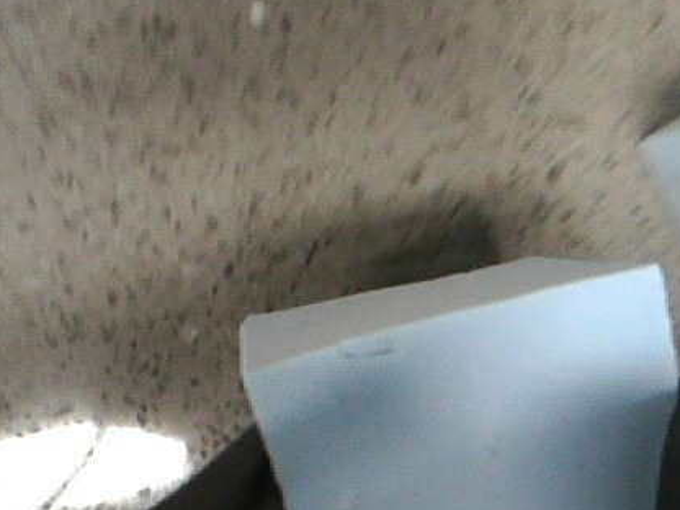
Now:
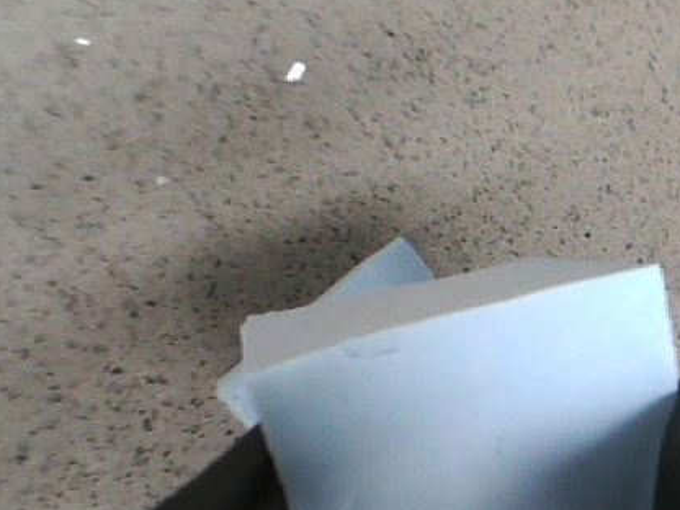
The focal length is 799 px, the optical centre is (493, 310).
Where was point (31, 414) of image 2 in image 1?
[435, 130]
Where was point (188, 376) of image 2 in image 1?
[608, 131]
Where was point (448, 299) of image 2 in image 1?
moved
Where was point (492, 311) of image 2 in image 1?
moved
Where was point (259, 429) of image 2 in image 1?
on the gripper
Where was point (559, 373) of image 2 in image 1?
moved
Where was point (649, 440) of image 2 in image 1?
moved
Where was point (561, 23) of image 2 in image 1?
out of view
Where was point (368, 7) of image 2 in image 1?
out of view
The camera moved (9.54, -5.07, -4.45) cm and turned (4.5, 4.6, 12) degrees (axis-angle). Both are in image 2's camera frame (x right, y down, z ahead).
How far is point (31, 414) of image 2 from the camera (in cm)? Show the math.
Match in image 1: (435, 130)
Lens distortion: small
Corrected for the turn = (435, 130) rotated by (-4.5, -4.6, -12) degrees = (342, 215)
Shift in x = 342 − 31 = 311 px
Pixels from centre = 342 − 493 = -151 px
Depth = (focal length × move right − pixels from centre × move ahead) ÷ shift = (799 × 9.54 − (-151) × (-4.45)) ÷ 311 = (7622.46 − 671.95) ÷ 311 = 6950.51 ÷ 311 = 22.3 cm
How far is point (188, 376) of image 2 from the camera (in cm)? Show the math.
Match in image 1: (608, 131)
Lens distortion: small
Corrected for the turn = (608, 131) rotated by (-4.5, -4.6, -12) degrees = (510, 184)
Shift in x = 510 − 188 = 322 px
Pixels from centre = 510 − 493 = 17 px
Depth = (focal length × move right − pixels from centre × move ahead) ÷ shift = (799 × 9.54 − 17 × (-4.45)) ÷ 322 = (7622.46 − (-75.65)) ÷ 322 = 7698.11 ÷ 322 = 23.9 cm
